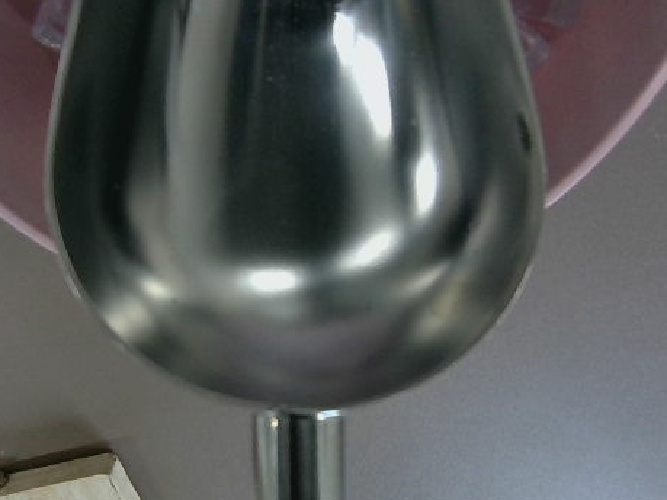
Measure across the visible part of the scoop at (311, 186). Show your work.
Actual size ≈ 8.4 cm
Edge pixels: (50, 186), (542, 186)
Size in pixels = 542 − 50 = 492 px
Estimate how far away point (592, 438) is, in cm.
33.3
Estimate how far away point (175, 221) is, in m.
0.106
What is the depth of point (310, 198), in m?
0.103
